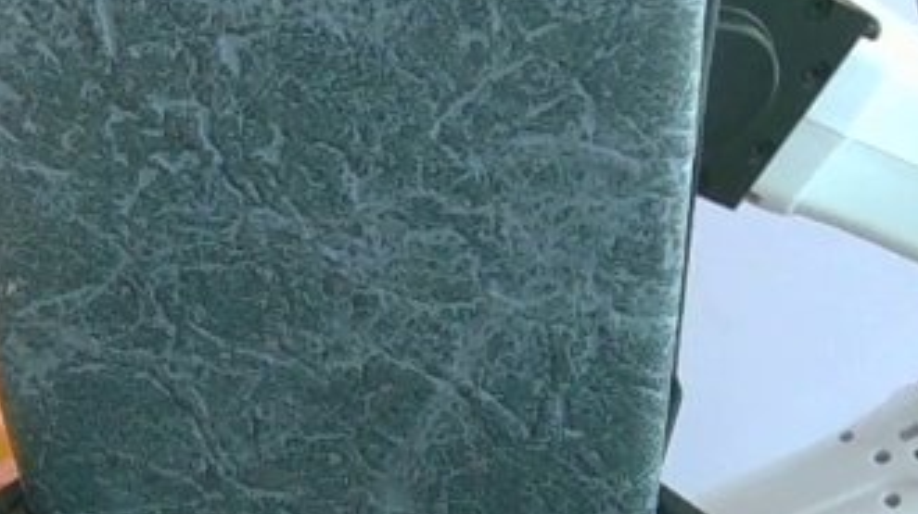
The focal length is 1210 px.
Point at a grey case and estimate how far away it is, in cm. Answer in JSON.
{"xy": [304, 37], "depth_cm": 9.0}
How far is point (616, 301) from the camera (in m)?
0.101
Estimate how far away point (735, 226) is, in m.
0.699
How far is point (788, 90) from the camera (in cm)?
29.2
